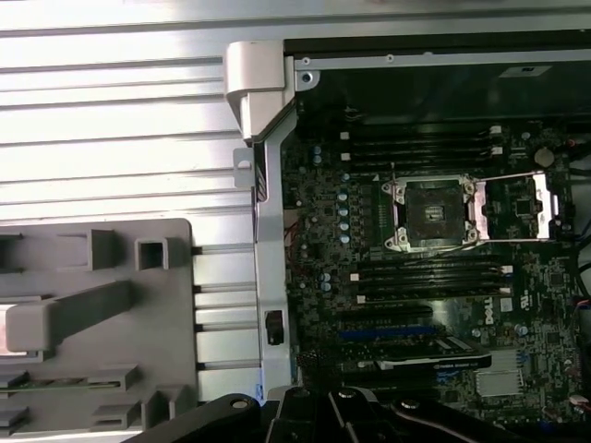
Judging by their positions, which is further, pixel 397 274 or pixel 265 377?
pixel 397 274

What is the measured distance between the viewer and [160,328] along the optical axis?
37.2 cm

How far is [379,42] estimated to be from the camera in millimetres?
214

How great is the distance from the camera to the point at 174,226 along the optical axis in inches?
14.81

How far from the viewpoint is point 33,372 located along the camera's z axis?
1.202ft

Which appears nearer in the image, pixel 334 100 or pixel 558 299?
pixel 334 100

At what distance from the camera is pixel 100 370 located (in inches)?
14.41

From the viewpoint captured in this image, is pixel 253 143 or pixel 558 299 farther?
pixel 558 299

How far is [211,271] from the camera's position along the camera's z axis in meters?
0.379

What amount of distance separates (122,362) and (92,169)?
20.1 cm

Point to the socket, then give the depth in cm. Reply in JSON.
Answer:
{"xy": [433, 215], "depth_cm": 36.2}

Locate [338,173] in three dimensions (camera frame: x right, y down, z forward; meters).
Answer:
(0.044, -0.051, 0.363)

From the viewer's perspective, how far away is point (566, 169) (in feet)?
1.210

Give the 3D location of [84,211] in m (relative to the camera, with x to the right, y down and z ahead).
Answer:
(-0.218, -0.014, 0.379)

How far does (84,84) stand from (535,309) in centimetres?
51.9

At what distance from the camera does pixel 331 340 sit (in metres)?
0.358

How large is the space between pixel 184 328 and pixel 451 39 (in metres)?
0.336

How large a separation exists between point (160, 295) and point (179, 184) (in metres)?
0.117
